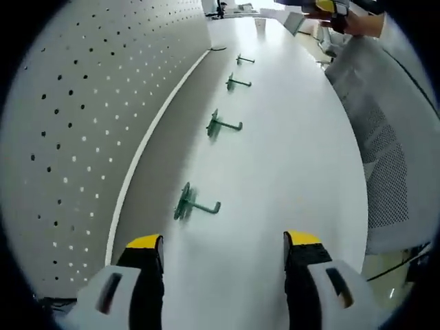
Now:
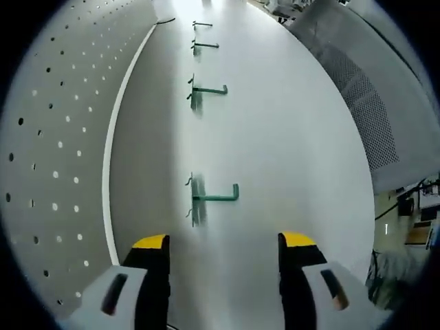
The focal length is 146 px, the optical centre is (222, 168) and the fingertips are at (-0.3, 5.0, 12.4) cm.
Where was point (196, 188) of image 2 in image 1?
[190, 196]
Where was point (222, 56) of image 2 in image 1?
[252, 95]
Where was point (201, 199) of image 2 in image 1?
[189, 204]
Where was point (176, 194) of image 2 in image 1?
[174, 195]
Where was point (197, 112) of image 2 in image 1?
[212, 140]
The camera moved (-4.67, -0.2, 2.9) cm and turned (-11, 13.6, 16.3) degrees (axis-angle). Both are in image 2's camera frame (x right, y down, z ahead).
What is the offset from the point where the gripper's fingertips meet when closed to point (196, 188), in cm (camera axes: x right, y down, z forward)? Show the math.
Match in image 1: (190, 196)
Lens distortion: small
With the camera's turn undone = (190, 196) rotated by (11, -13.6, -16.3) degrees = (159, 182)
Parallax in x = 159 − 196 = -37 px
Pixels from centre = 159 − 222 = -63 px
Depth = (focal length × move right − pixels from centre × move ahead) ÷ parallax = (146 × (-4.67) − (-63) × 2.9) ÷ (-37) = (-681.82 − (-182.7)) ÷ (-37) = -499.12 ÷ (-37) = 13.5 cm
Right of the camera = (x − centre x) × depth ÷ focal length = (196 − 222) × 13.5 ÷ 146 = -2.4 cm
Down from the camera = (y − centre y) × depth ÷ focal length = (188 − 168) × 13.5 ÷ 146 = 1.8 cm
Offset = (right, down, depth) − fingertips = (-2.4, 1.8, 13.5) − (-0.3, 5.0, 12.4) = (-2.1, -3.2, 1.1) cm
Would the fingertips close on that exact spot? no
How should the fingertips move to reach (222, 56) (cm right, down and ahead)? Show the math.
Match in image 1: (252, 95)
Lens distortion: large, but it mostly cancels out here
With the camera's turn undone = (252, 95) rotated by (11, -13.6, -16.3) degrees = (190, 55)
Parallax in x = 190 − 222 = -32 px
Pixels from centre = 190 − 222 = -32 px
Depth = (focal length × move right − pixels from centre × move ahead) ÷ parallax = (146 × (-4.67) − (-32) × 2.9) ÷ (-32) = (-681.82 − (-92.8)) ÷ (-32) = -589.02 ÷ (-32) = 18.4 cm
Right of the camera ≈ 0.0 cm
Down from the camera ≈ -17.9 cm
Offset = (right, down, depth) − fingertips = (0.0, -17.9, 18.4) − (-0.3, 5.0, 12.4) = (0.3, -22.9, 6.0) cm
Would the fingertips close on that exact spot? no
